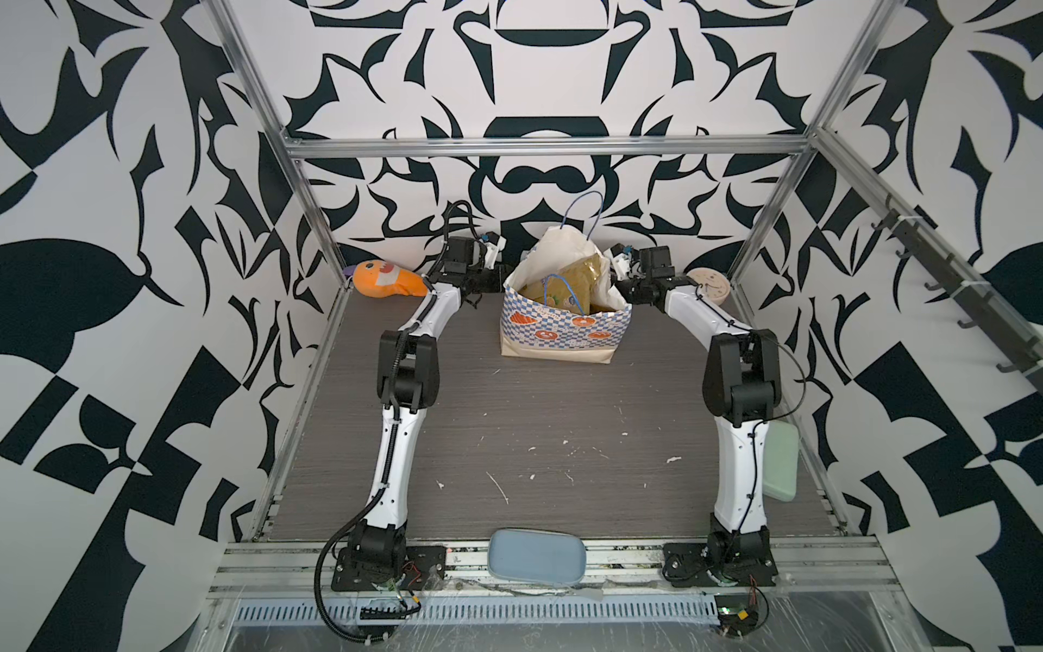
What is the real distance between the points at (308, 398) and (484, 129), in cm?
78.7
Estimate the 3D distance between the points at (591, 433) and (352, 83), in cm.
90.9
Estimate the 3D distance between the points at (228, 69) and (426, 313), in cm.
62.5
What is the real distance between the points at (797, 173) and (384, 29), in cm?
97.0
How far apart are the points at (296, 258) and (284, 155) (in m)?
0.246
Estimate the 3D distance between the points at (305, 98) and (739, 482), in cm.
111.4
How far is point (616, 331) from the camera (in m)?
0.887
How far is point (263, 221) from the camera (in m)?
0.909
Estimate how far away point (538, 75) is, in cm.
85.1
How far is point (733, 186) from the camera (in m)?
1.054
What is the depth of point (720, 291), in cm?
116.6
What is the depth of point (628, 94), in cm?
88.5
